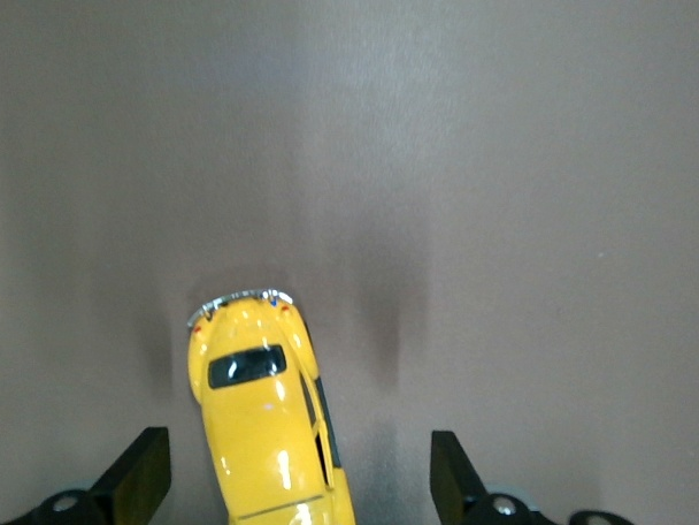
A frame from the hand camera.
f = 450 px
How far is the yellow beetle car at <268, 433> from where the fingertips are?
21 millimetres.
